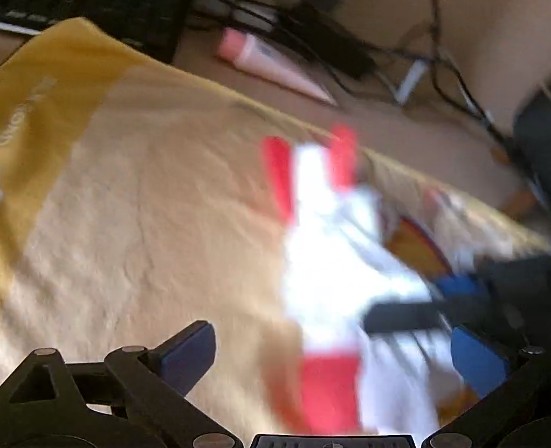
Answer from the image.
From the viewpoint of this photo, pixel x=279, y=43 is 15.3 inches away.
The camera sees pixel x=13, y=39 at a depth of 8.8 inches.
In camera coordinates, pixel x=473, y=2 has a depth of 16.1 inches.
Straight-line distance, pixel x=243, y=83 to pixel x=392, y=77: 10.3 inches.
